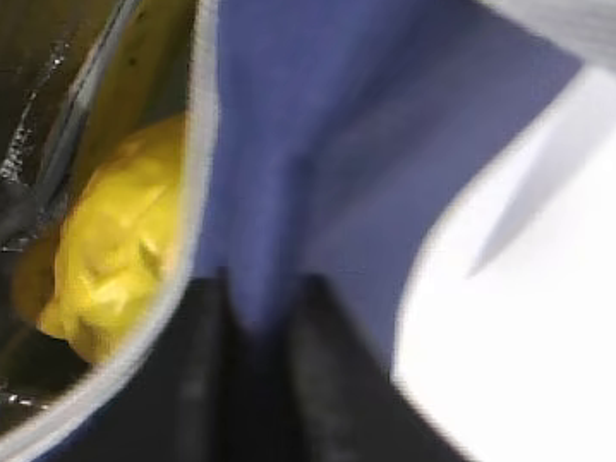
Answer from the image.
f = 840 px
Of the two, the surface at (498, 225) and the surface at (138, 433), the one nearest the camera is the surface at (138, 433).
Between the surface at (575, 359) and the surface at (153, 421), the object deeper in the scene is the surface at (575, 359).
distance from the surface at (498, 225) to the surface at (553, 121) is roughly 0.041 meters
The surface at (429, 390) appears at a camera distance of 0.308 meters.
